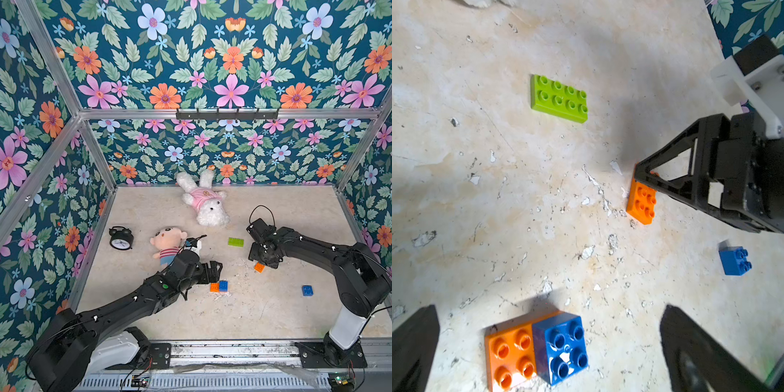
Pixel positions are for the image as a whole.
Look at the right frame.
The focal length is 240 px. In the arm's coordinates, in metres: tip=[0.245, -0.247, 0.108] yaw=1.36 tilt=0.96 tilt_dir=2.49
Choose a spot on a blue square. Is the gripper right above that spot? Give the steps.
Blue square: at (562, 344)
Where the gripper would land: (482, 301)
Error right in the picture ≈ 0.047 m
Error up in the picture ≈ -0.025 m
Picture right, in the arm's axes = (cos(yaw), sin(yaw)) = (cos(1.36), sin(1.36)) = (0.209, 0.978)
Picture up, in the arm's axes = (-sin(yaw), cos(yaw)) = (-0.978, 0.209)
Move = error right * picture right + error up * picture up = 0.047 * (0.209, 0.978) + (-0.025) * (-0.978, 0.209) = (0.034, 0.041) m
Goal = tip + move = (0.245, -0.247) + (0.034, 0.041) = (0.279, -0.206) m
Length of the move = sqrt(0.034^2 + 0.041^2) = 0.053 m
Lined up (within 0.02 m)? 0.053 >= 0.02, so no
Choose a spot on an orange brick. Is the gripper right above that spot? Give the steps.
Orange brick: at (510, 353)
Where the gripper would land: (482, 301)
Error right in the picture ≈ 0.020 m
Error up in the picture ≈ -0.030 m
Picture right, in the arm's axes = (cos(yaw), sin(yaw)) = (cos(1.36), sin(1.36)) = (0.209, 0.978)
Picture up, in the arm's axes = (-sin(yaw), cos(yaw)) = (-0.978, 0.209)
Move = error right * picture right + error up * picture up = 0.020 * (0.209, 0.978) + (-0.030) * (-0.978, 0.209) = (0.034, 0.013) m
Goal = tip + move = (0.245, -0.247) + (0.034, 0.013) = (0.279, -0.234) m
Length of the move = sqrt(0.034^2 + 0.013^2) = 0.036 m
Lined up (within 0.02 m)? 0.036 >= 0.02, so no
